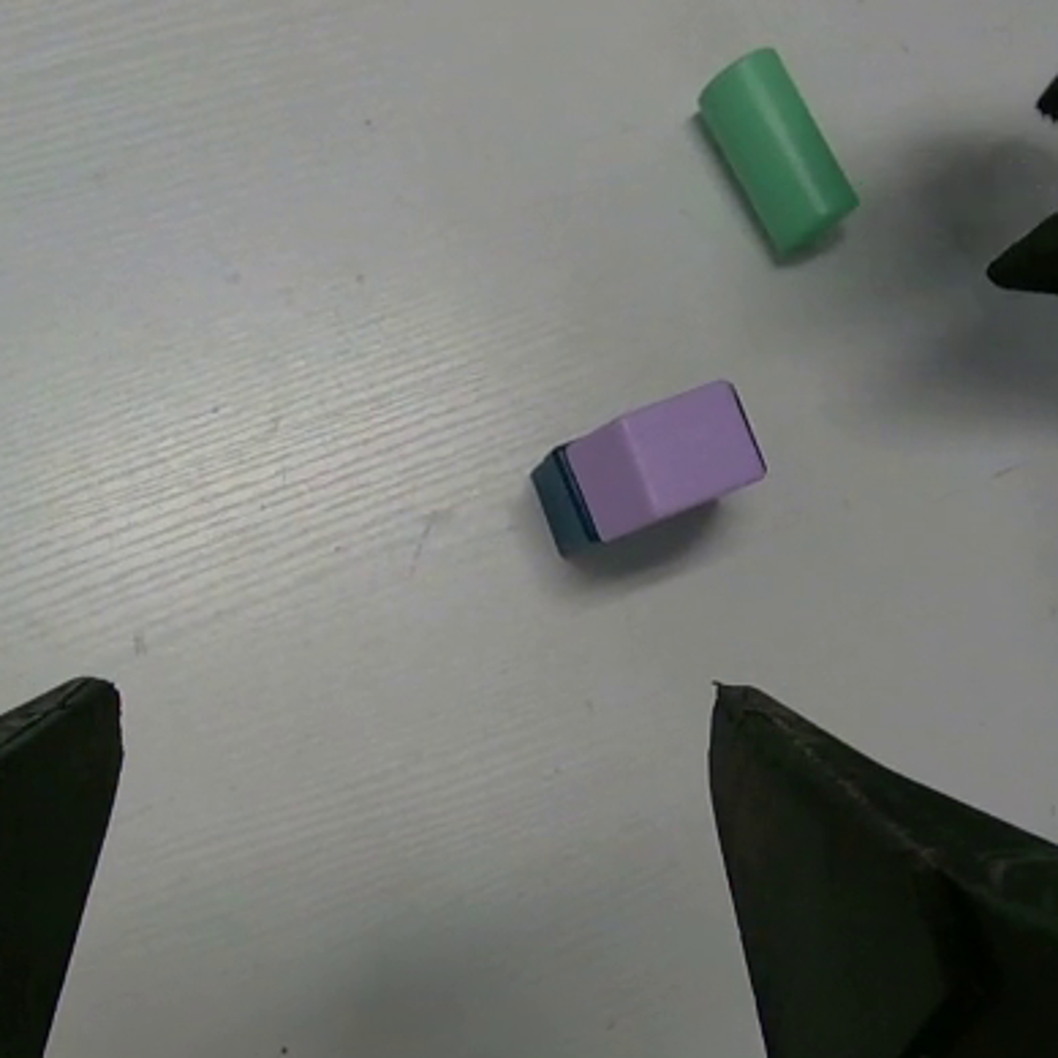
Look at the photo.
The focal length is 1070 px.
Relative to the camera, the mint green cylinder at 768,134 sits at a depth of 346 mm.
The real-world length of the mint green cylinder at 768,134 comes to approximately 62 mm.
